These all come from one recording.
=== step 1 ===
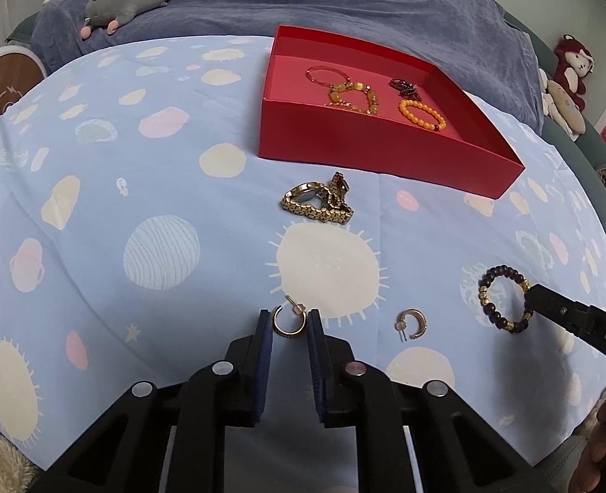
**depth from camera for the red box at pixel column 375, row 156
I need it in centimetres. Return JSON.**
{"result_cm": 18.3}

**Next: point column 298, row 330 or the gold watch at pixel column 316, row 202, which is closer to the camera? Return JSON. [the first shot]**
{"result": "point column 298, row 330"}

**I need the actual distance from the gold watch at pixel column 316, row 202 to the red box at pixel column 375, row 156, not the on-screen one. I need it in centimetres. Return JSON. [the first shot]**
{"result_cm": 5.9}

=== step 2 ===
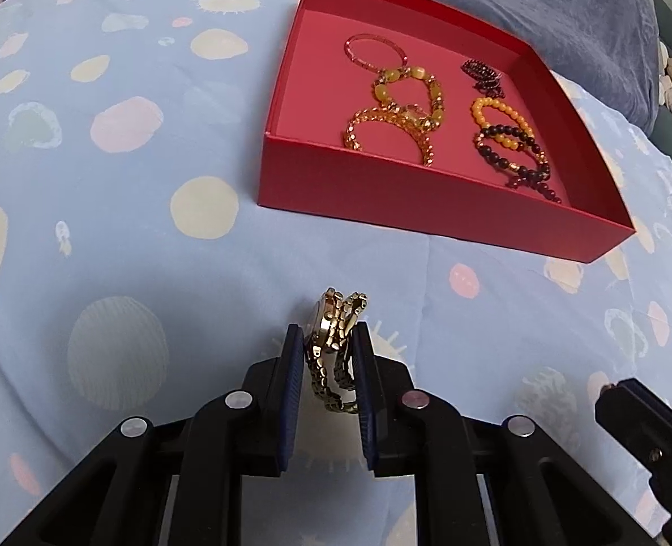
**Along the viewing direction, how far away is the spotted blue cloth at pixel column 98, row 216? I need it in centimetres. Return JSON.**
{"result_cm": 13.9}

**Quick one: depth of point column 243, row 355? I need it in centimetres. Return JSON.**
{"result_cm": 13.6}

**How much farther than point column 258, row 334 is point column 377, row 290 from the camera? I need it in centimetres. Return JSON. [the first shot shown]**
{"result_cm": 4.7}

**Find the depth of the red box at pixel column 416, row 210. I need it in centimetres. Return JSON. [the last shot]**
{"result_cm": 16.2}

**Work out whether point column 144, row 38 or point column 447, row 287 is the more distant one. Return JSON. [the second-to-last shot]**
{"result": "point column 144, row 38"}

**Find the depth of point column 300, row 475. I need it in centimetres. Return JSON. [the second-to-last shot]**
{"result_cm": 8.8}

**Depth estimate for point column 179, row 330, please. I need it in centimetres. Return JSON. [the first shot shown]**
{"result_cm": 11.5}

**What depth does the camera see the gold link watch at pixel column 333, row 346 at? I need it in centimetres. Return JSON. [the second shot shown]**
{"result_cm": 11.6}

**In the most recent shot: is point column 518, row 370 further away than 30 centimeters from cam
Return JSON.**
{"result": false}

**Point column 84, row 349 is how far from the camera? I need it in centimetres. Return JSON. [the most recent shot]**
{"result_cm": 11.6}

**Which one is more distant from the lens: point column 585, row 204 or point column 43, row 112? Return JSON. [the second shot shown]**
{"result": "point column 585, row 204"}

